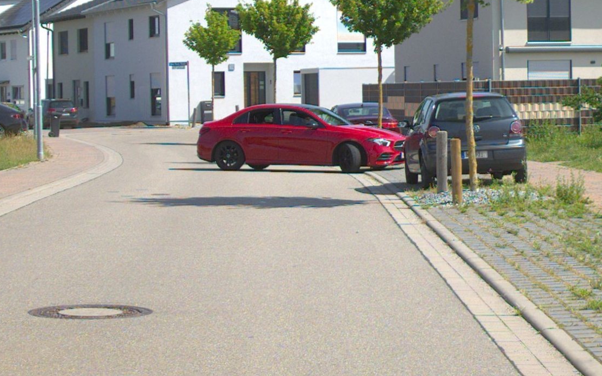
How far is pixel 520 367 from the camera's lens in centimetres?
1055

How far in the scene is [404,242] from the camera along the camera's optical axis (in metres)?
19.4

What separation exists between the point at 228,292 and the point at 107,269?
215cm

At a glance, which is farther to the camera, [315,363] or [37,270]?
[37,270]

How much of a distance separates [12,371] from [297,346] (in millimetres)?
1812

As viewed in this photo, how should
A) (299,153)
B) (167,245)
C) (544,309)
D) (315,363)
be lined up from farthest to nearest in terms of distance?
(299,153) > (167,245) > (544,309) > (315,363)

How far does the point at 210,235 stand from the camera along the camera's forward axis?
20121mm

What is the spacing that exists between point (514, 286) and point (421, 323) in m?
2.26

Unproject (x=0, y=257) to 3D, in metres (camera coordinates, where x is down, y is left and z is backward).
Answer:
(0.64, 2.76, -17.28)

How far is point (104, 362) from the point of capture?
10.7 metres

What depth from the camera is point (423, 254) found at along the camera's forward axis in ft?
58.7

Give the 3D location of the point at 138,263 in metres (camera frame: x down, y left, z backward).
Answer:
(0.69, 1.48, -17.07)

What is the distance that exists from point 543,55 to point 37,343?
5431 cm

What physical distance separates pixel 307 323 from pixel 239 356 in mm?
1625

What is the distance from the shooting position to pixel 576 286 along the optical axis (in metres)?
14.3

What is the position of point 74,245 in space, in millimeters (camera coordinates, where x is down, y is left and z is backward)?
(561, 2234, -18533)

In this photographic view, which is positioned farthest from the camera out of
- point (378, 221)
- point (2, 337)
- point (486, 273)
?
point (378, 221)

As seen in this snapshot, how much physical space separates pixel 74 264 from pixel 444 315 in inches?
188

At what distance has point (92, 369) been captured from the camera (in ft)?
34.3

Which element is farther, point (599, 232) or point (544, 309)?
point (599, 232)

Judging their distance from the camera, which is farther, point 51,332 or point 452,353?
point 51,332

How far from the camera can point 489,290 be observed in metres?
14.6

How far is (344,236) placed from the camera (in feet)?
65.9
